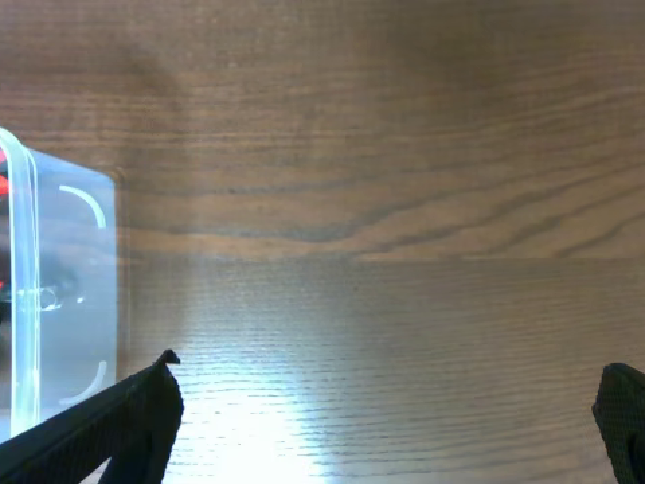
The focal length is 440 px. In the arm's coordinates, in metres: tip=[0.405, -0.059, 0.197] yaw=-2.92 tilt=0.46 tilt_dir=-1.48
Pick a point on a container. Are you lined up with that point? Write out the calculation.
Container: pixel (67, 249)
Where the gripper would land: (367, 298)
Gap right in the picture ≈ -0.201 m
Gap up in the picture ≈ 0.033 m
Picture right, in the arm's axes = (cos(yaw), sin(yaw)) = (cos(-2.92), sin(-2.92)) = (-0.976, -0.220)
Picture up, in the arm's axes = (-sin(yaw), cos(yaw)) = (0.220, -0.976)
Move = gap right × picture right + gap up × picture up = -0.201 × (-0.976, -0.220) + 0.033 × (0.220, -0.976) = (0.203, 0.012) m
Goal = tip + move = (0.405, -0.059) + (0.203, 0.012) = (0.608, -0.047) m
Distance to move = √(0.203² + 0.012²) = 0.203 m
Lined up (within 0.02 m)? 0.203 ≥ 0.02, so no
